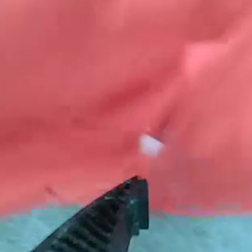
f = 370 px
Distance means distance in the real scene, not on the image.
### What's the as-the-crow-flies distance from point (53, 65) to point (83, 168)?
45 millimetres

### How far are point (229, 223) and point (236, 223) from each other?
4 millimetres

### How far is point (22, 98) located from point (199, 35)?
74 millimetres

### Which is farther out, point (229, 223) or point (199, 35)?
point (229, 223)

### Tell me the distance from the camera to point (190, 249).
207 millimetres

### does the camera sit more than 100 millimetres from point (53, 65)
yes

### Which is farther from the spot the photo was taken from, point (83, 168) or point (236, 223)?
point (236, 223)

### Check whether the distance from the camera to point (22, 98) is below 300 millimetres.
yes

